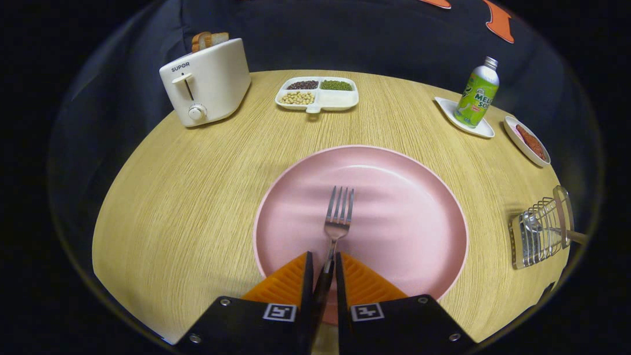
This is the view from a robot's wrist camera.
For the pink plate near (x=413, y=218) versus the round wooden table near (x=180, y=194), closer to the camera is the pink plate.
For the steel fork near (x=338, y=218) versus the point at (x=225, y=137), closer to the camera is the steel fork near (x=338, y=218).
For the point at (x=321, y=167) versus the point at (x=282, y=158), closer to the camera is the point at (x=321, y=167).
